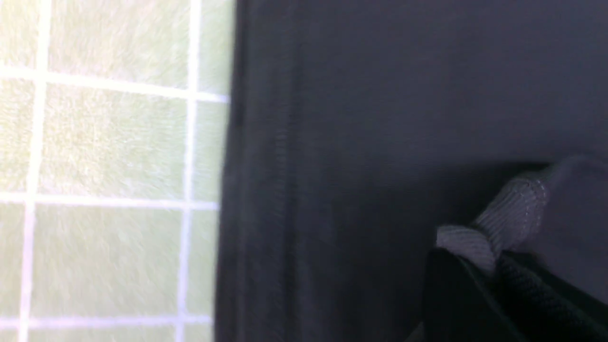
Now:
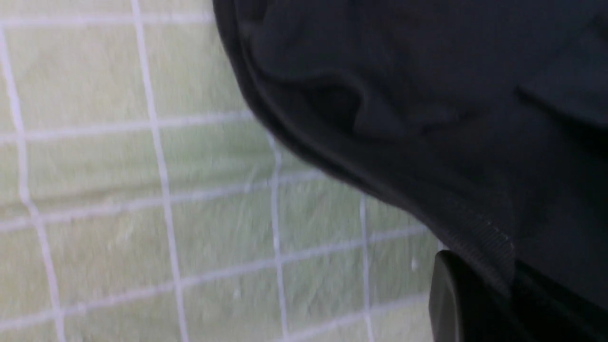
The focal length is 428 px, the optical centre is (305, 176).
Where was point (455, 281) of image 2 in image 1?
on the gripper
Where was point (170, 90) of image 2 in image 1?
out of view
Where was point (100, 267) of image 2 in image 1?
out of view
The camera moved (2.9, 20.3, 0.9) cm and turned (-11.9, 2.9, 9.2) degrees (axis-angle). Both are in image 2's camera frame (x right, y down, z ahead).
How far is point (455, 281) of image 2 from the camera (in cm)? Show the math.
In image 1: it moves with the camera, so can't triangulate
Depth by eye ≈ 10.0 cm
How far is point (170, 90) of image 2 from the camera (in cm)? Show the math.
In image 1: out of view, so can't triangulate
Depth by eye ≈ 18.1 cm
